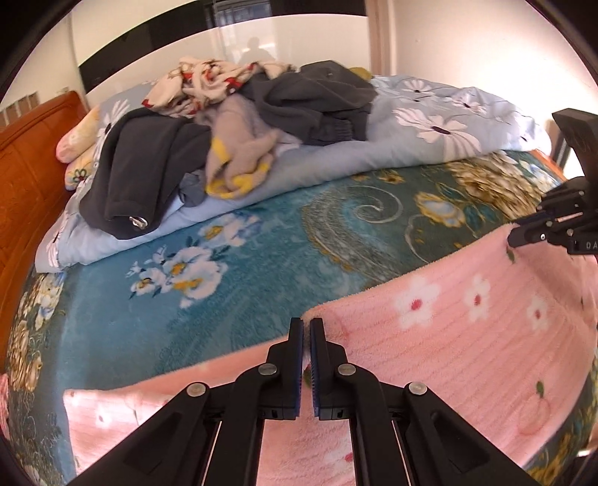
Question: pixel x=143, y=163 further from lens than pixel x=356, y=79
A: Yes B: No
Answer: B

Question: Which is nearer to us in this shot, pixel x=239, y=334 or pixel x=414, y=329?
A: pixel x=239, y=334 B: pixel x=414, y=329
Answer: B

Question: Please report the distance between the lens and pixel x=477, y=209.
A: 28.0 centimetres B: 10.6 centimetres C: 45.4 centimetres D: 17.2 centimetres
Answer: A

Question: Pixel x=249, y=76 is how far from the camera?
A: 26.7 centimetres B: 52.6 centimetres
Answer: A

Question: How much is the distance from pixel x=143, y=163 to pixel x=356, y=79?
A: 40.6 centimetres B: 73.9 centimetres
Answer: A

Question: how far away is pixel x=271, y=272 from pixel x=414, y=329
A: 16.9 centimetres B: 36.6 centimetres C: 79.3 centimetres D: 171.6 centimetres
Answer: A

